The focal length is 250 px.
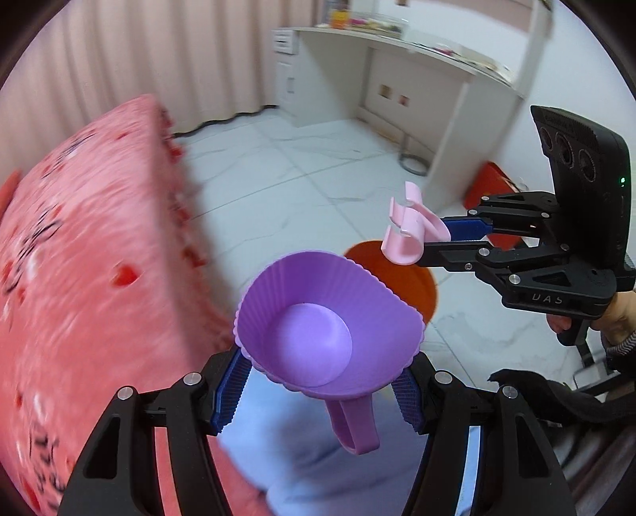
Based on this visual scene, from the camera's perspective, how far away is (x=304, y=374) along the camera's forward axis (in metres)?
0.12

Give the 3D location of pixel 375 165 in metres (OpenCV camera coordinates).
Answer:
(0.331, -0.601, 1.242)

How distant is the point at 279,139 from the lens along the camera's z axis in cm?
133.7

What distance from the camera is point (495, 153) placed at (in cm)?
85.2

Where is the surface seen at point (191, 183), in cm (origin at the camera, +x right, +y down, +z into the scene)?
(-65.0, -46.8, 109.8)

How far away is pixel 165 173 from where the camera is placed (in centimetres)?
55.9

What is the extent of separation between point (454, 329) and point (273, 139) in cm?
140.2

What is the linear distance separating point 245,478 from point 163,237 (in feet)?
1.22

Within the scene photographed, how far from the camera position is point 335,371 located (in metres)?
0.12

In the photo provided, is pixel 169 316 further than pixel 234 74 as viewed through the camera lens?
No

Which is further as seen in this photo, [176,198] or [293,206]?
[293,206]

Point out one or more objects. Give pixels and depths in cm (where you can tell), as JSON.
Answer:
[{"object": "orange bin", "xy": [402, 278]}, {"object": "white desk", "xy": [437, 79], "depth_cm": 92.8}, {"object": "pink heart-print blanket", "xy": [80, 258]}, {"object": "purple ribbed silicone cup", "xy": [318, 325], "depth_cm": 13.0}]

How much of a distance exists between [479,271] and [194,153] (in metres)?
1.61

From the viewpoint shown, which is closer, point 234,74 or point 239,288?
point 239,288

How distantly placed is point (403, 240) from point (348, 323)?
2.35 inches

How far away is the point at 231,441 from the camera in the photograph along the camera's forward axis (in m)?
0.18

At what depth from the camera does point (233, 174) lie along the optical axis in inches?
44.90

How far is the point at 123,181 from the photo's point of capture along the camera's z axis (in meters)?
0.35
